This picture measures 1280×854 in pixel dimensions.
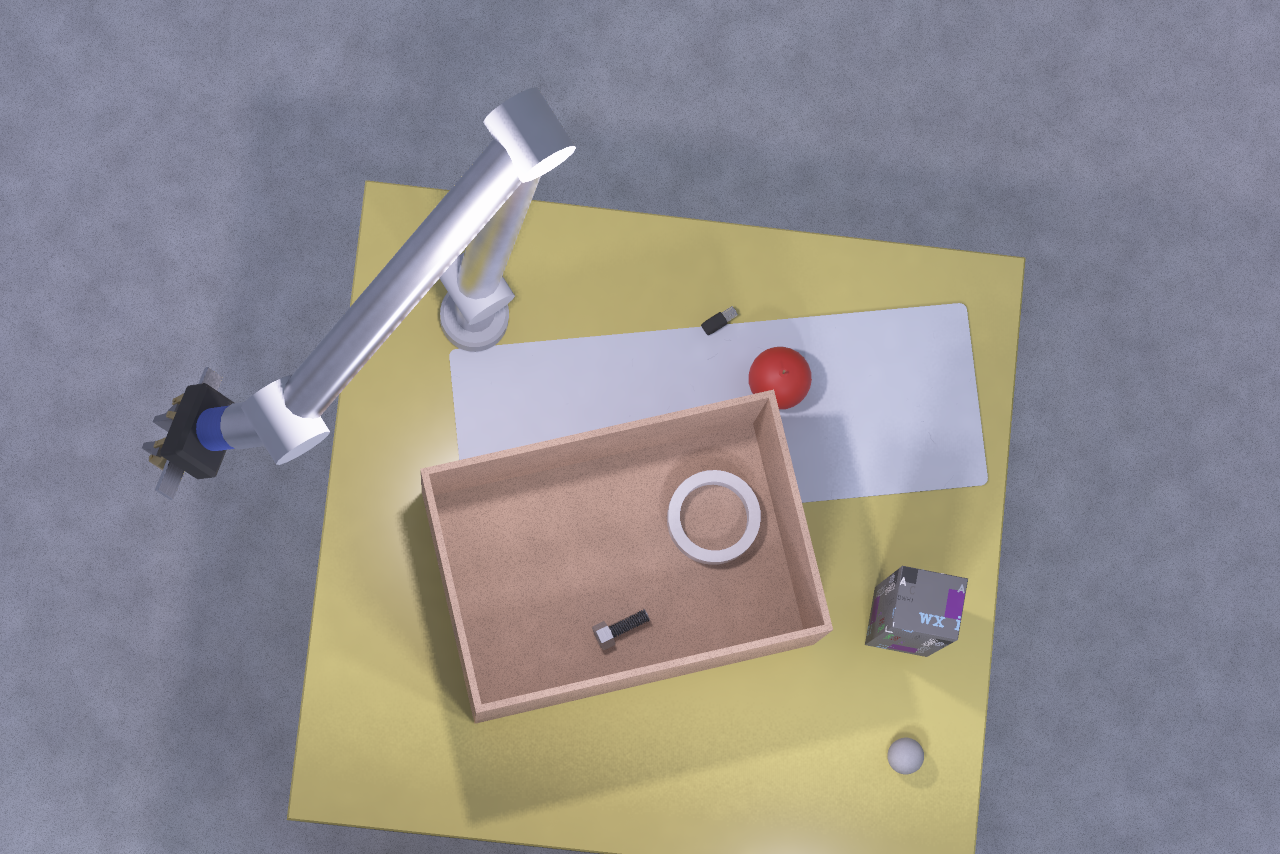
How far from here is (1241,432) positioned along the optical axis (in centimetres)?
433.4

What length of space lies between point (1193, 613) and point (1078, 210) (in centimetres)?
60.4

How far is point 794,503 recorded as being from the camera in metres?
3.160

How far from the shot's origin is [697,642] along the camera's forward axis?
3.295 meters

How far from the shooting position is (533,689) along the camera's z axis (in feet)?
10.745

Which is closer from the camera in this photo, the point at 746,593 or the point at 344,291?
the point at 746,593

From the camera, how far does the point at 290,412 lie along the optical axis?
275.4 centimetres

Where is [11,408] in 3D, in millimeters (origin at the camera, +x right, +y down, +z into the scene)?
(-880, -26, 4227)

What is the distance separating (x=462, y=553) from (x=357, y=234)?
110.6 centimetres

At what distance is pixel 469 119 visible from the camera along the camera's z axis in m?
4.337

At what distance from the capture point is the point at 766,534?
331.9 centimetres

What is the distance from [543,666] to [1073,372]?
1.323 m

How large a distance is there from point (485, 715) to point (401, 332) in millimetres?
450

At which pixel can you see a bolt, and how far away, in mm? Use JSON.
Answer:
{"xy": [618, 628], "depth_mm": 3275}

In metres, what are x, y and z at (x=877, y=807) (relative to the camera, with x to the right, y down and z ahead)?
(0.258, 0.414, 3.283)

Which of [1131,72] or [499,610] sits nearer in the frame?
[499,610]

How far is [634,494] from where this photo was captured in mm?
3317

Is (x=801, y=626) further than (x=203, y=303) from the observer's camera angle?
No
